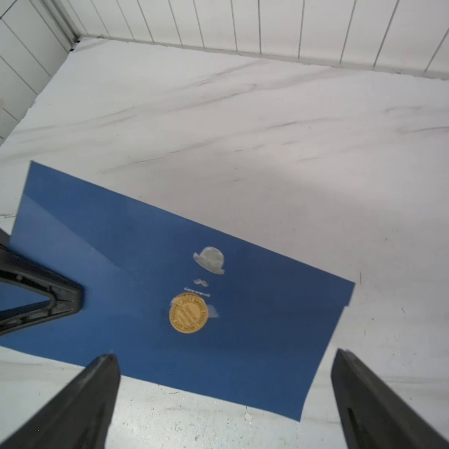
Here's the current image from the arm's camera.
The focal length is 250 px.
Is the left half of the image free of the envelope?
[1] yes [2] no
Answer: 2
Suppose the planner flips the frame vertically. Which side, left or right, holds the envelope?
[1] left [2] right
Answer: 1
